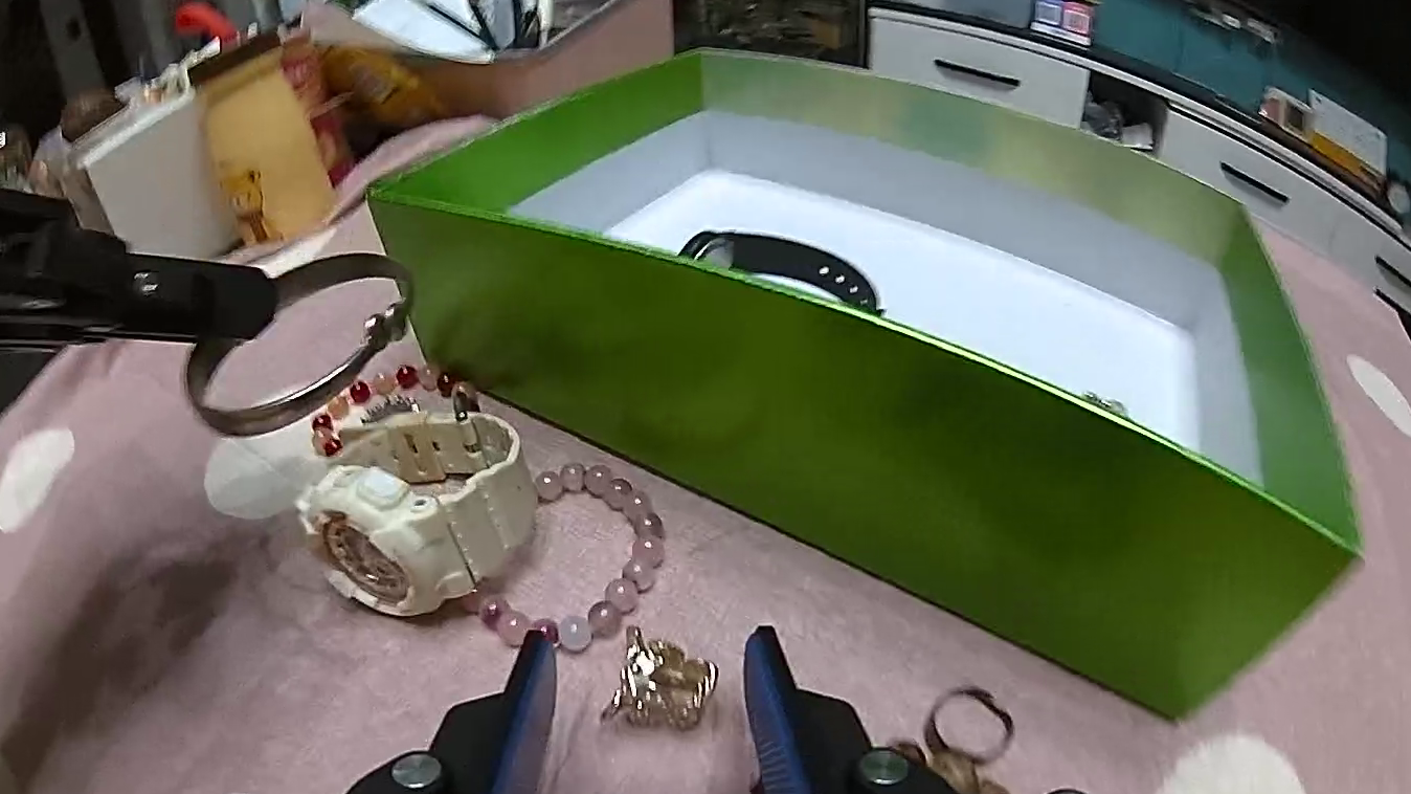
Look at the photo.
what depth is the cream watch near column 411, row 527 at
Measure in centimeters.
13.5 cm.
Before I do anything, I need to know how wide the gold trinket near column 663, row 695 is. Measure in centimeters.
Somewhere near 2.0 cm.
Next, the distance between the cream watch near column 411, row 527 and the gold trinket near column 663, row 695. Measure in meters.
Approximately 0.066 m.
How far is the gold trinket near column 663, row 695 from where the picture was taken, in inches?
5.2 in from the camera.
